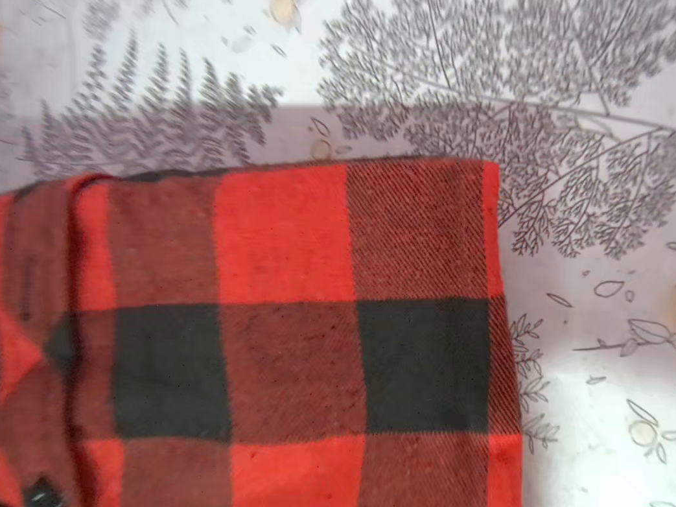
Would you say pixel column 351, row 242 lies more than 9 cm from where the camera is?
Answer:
yes
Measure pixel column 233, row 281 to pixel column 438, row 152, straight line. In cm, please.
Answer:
approx. 7.8 cm
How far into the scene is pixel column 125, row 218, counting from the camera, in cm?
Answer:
approx. 15.9 cm
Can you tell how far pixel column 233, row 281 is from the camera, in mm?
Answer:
approx. 145 mm
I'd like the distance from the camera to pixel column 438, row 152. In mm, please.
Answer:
approx. 150 mm
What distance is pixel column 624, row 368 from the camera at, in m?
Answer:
approx. 0.120 m
